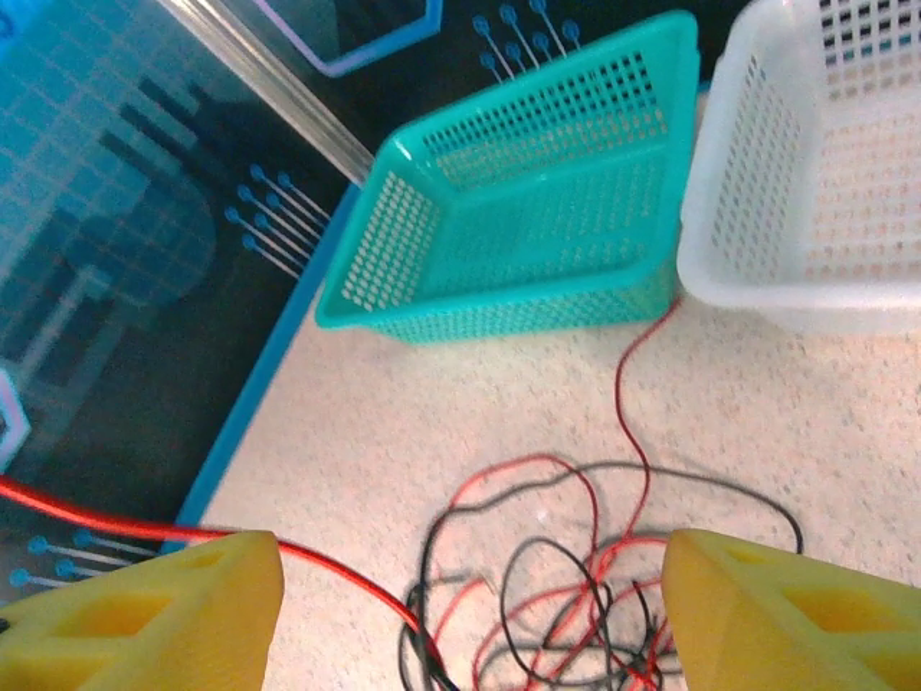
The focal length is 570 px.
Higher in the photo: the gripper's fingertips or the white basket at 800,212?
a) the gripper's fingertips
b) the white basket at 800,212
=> b)
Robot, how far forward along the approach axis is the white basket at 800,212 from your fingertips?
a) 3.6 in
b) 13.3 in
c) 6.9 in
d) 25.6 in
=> b)
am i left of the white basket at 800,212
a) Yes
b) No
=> a)
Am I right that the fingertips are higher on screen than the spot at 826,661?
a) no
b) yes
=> b)
